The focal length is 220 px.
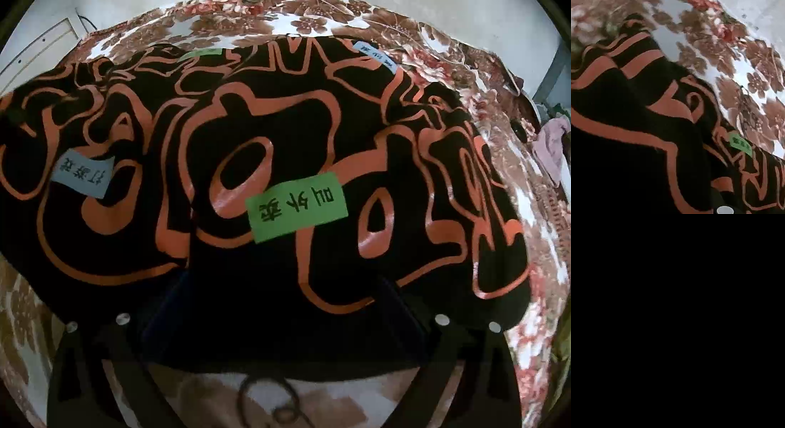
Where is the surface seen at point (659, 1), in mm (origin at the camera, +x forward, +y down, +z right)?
(513, -270, -43)

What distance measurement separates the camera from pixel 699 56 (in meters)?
0.492

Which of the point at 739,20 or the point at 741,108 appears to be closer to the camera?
the point at 741,108

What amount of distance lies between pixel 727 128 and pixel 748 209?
0.109 meters

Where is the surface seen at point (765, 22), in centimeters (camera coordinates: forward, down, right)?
(72.5, -31.6, 32.6)

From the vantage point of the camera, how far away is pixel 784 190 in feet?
0.958

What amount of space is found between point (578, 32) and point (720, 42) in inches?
16.86

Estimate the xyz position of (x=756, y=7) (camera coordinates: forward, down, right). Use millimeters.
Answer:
(703, -364, 288)

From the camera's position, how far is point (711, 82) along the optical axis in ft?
1.526

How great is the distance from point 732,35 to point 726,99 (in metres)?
0.311

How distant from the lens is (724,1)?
723 millimetres

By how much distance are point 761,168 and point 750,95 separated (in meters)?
0.342

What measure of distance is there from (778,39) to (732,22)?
7.81 inches

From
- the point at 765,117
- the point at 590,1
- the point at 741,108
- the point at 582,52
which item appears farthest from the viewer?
the point at 765,117

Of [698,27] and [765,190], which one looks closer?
[765,190]

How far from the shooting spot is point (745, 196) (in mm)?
242

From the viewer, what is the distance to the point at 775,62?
0.745 meters

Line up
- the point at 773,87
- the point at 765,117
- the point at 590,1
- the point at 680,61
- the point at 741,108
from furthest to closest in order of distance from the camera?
the point at 773,87, the point at 765,117, the point at 741,108, the point at 680,61, the point at 590,1

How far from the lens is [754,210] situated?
236 mm

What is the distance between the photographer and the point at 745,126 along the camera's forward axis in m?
0.473

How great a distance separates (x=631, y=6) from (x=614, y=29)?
0.375 feet

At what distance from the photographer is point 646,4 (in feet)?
1.518

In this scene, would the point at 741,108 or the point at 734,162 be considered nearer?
the point at 734,162
